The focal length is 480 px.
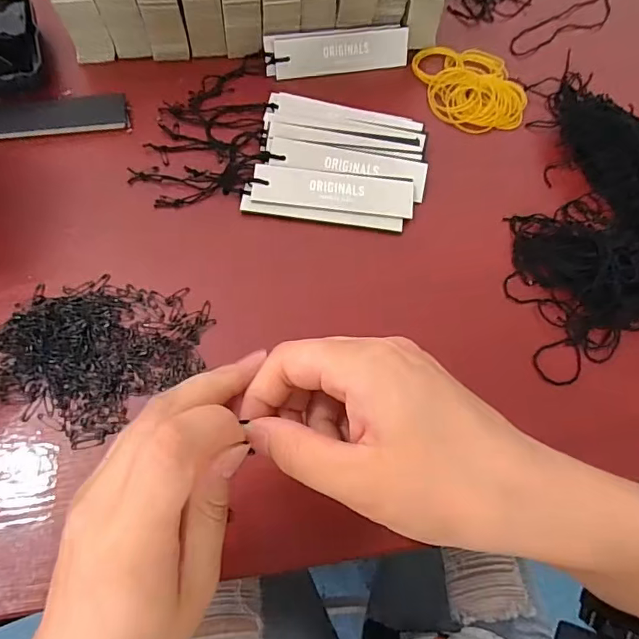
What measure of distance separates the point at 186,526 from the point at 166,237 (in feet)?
0.774

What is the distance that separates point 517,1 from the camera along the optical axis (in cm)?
52.3

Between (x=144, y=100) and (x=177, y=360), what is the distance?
0.247 m

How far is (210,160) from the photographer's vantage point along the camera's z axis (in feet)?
1.285

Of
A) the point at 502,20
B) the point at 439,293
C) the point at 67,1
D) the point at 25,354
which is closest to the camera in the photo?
the point at 25,354

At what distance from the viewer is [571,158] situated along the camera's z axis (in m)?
0.415

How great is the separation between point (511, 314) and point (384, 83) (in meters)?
0.251

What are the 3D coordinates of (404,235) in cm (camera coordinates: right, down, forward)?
(6.6, -6.5, 37.4)

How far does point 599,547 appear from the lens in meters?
0.166

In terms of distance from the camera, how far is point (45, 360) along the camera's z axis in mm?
308

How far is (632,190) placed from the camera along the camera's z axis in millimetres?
382

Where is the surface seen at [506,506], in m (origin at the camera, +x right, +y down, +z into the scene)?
(0.063, 0.063, 0.161)

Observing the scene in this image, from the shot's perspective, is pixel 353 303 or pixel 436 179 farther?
pixel 436 179

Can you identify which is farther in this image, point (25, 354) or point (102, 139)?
point (102, 139)

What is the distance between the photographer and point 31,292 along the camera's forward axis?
0.334m

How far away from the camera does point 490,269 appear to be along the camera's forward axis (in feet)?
1.204

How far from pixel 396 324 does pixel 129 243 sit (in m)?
0.205

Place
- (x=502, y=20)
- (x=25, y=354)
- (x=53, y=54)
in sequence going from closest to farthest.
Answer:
(x=25, y=354), (x=53, y=54), (x=502, y=20)

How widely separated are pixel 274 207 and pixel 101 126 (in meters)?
0.170

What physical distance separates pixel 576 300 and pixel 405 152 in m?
0.175

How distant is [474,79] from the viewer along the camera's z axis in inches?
17.39

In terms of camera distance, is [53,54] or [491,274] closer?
[491,274]

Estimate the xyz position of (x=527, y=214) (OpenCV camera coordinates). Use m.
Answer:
(0.168, -0.084, 0.388)
